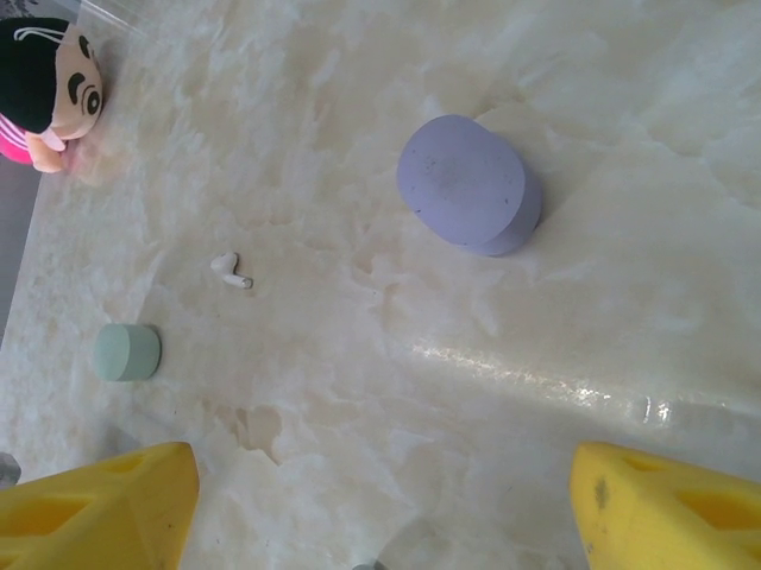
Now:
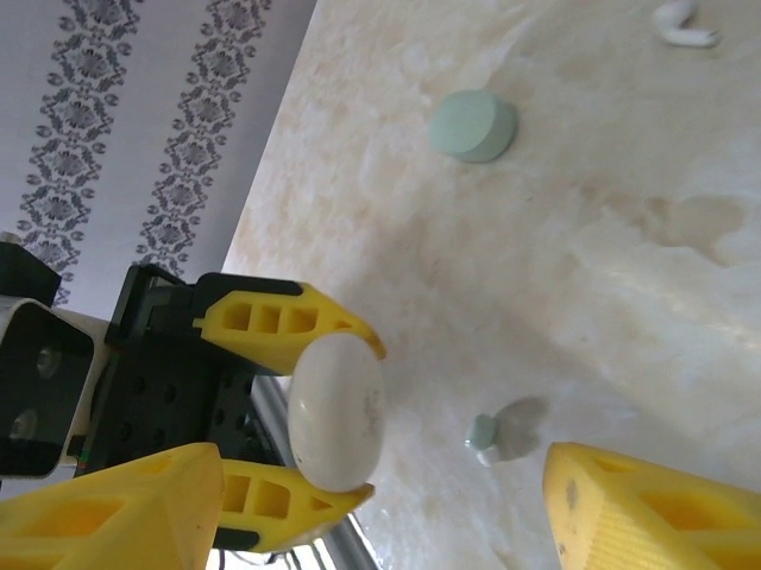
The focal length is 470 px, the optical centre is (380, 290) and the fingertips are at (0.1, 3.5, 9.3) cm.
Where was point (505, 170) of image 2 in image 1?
[160, 385]
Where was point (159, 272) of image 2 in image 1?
out of view
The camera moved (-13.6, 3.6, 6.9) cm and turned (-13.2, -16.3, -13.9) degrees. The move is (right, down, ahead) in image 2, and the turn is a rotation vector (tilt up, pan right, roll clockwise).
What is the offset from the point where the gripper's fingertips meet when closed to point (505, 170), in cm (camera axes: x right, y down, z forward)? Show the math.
Same point in image 1: (160, 385)
Lens distortion: small
With the camera's turn undone = (160, 385) rotated by (13.2, 16.3, 13.9) degrees = (306, 237)
Parallax in x = 306 − 505 = -199 px
Pixels from centre = 306 − 380 = -74 px
Depth = (focal length × move right − pixels from centre × move ahead) ÷ parallax = (470 × (-13.6) − (-74) × 6.9) ÷ (-199) = (-6392 − (-510.6)) ÷ (-199) = -5881.4 ÷ (-199) = 29.6 cm
Right of the camera = (x − centre x) × depth ÷ focal length = (505 − 380) × 29.6 ÷ 470 = 7.9 cm
Down from the camera = (y − centre y) × depth ÷ focal length = (170 − 290) × 29.6 ÷ 470 = -7.6 cm
Offset = (right, down, depth) − fingertips = (7.9, -7.6, 29.6) − (0.1, 3.5, 9.3) = (7.8, -11.1, 20.3) cm
If I closed now, would that point be between the fingertips? no
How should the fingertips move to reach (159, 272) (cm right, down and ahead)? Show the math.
Same point in image 1: out of view, so can't triangulate
Depth ≈ 18.8 cm
Right of the camera = (x − centre x) × depth ÷ focal length = (159 − 380) × 18.8 ÷ 470 = -8.8 cm
Down from the camera = (y − centre y) × depth ÷ focal length = (272 − 290) × 18.8 ÷ 470 = -0.7 cm
Offset = (right, down, depth) − fingertips = (-8.8, -0.7, 18.8) − (0.1, 3.5, 9.3) = (-8.9, -4.2, 9.5) cm
If I closed now, would that point be between the fingertips? no
